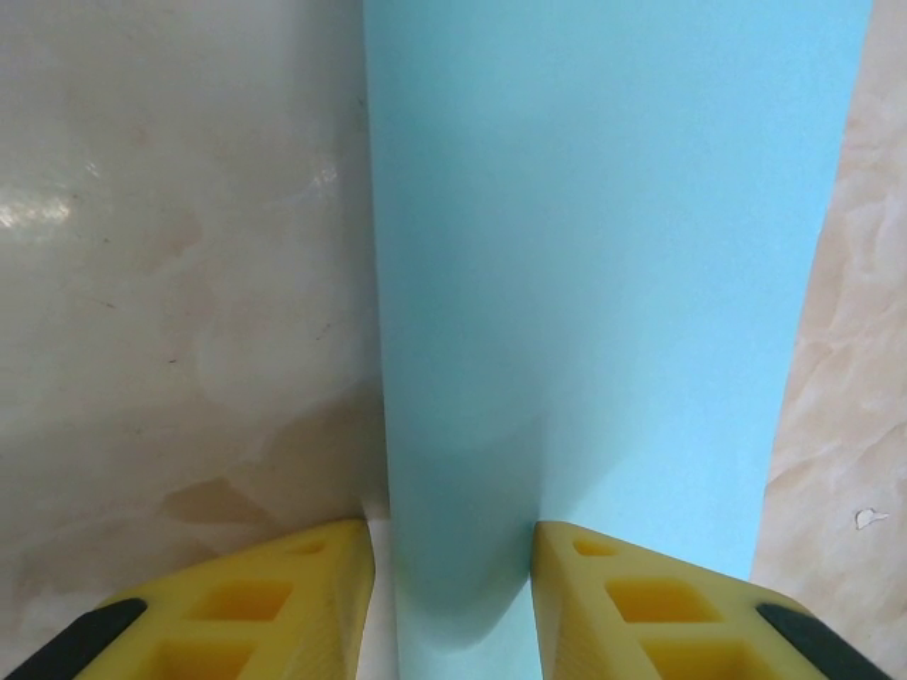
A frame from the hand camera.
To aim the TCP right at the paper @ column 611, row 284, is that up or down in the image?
up
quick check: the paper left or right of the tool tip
right
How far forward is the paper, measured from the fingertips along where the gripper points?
0.7 inches
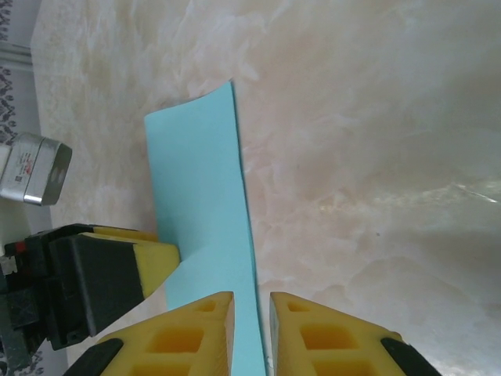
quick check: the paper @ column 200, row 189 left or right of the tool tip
left
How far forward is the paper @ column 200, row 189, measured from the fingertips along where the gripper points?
4.7 inches
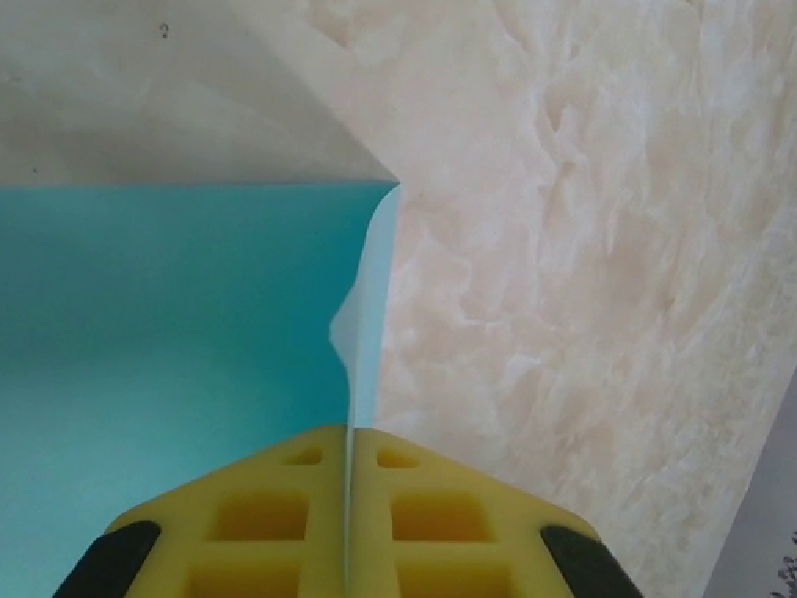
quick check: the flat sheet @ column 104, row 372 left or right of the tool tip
left
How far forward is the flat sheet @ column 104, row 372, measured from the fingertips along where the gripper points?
0.5 inches
